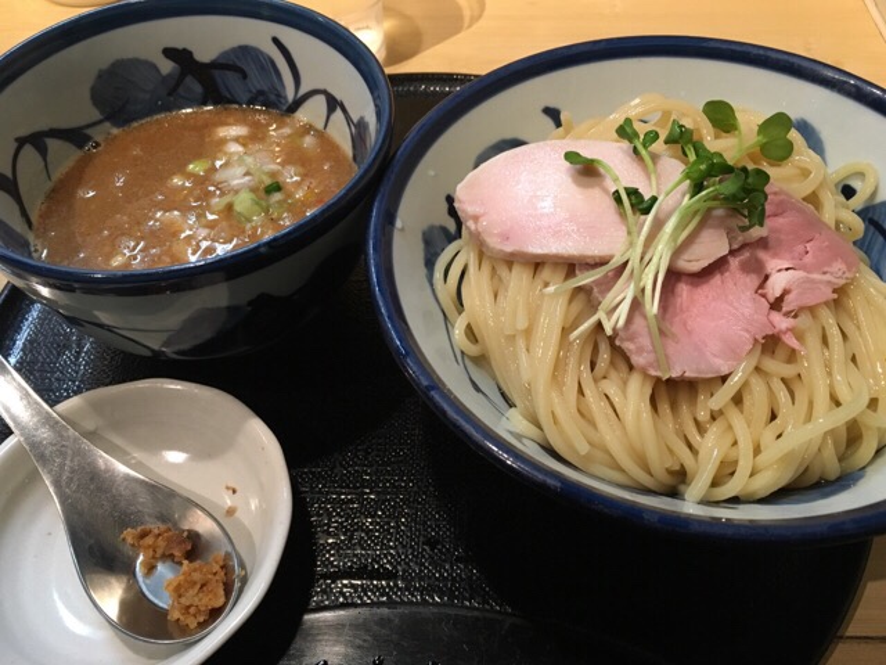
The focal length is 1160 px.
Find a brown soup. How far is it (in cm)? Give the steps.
Position in the image: (187, 187)
Edge pixels: (35, 229), (342, 151)
Apparent size = √((342 - 35)² + (229 - 151)²) = 317 px
True size ≈ 12.4 cm
Distance = focal length × true size / apparent size = 1160 × 12.4 / 317 = 45.4 cm
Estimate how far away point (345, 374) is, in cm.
44.5
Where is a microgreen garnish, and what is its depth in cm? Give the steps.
Position in the image: (673, 230)
Edge pixels: (573, 335), (775, 114)
Apparent size = √((775 - 573)² + (335 - 114)²) = 299 px
True size ≈ 9.9 cm
Distance = focal length × true size / apparent size = 1160 × 9.9 / 299 = 38.4 cm
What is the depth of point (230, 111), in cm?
49.2
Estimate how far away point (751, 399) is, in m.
0.385
